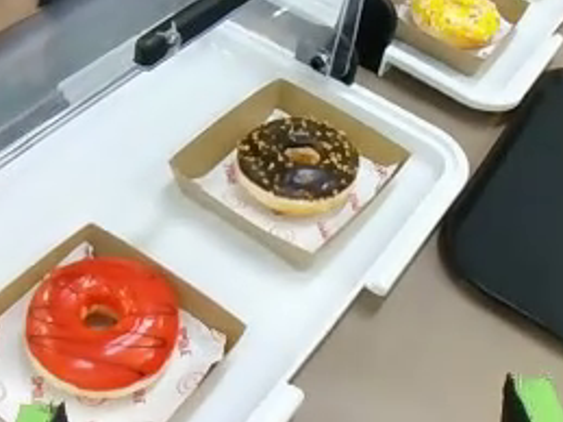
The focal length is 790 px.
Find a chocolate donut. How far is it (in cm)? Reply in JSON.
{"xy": [298, 162], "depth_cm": 58.4}
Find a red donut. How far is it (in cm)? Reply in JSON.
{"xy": [105, 314], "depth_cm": 47.3}
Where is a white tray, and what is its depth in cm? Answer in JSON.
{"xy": [101, 170], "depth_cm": 59.3}
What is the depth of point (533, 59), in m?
0.74
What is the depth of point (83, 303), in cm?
46.2
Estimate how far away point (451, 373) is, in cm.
50.4
